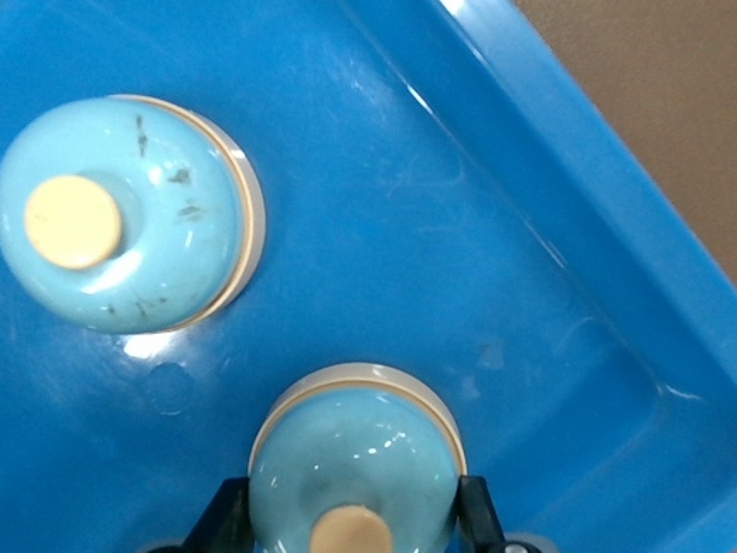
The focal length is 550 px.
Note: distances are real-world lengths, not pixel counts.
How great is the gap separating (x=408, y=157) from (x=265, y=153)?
0.041 m

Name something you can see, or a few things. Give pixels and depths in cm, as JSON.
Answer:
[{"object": "light blue bell", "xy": [355, 487], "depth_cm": 12.9}]

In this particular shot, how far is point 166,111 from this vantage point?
135 millimetres

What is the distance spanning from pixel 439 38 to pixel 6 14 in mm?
119

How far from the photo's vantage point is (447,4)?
12.3cm

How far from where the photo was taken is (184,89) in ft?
0.515

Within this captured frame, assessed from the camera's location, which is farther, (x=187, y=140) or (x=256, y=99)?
(x=256, y=99)

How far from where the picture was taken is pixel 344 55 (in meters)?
0.154

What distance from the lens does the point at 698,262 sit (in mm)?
128

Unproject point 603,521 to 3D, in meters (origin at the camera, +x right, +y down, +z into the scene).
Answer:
(0.070, 0.072, 0.155)

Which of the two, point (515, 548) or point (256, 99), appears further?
point (256, 99)

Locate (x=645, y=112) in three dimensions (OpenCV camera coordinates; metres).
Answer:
(0.080, -0.047, 0.155)

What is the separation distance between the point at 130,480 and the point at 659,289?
6.45 inches

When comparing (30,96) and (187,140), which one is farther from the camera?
(30,96)

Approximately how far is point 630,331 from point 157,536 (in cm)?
16.0

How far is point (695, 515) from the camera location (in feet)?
0.455

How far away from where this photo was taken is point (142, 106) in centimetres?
13.0

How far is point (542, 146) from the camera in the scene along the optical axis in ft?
0.417
